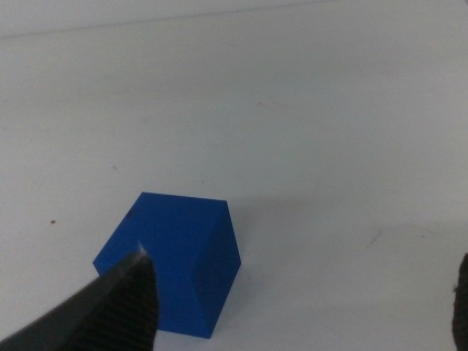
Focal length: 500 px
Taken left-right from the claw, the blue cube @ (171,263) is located 0.055 m to the left.
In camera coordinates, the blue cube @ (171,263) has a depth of 0.224 m.
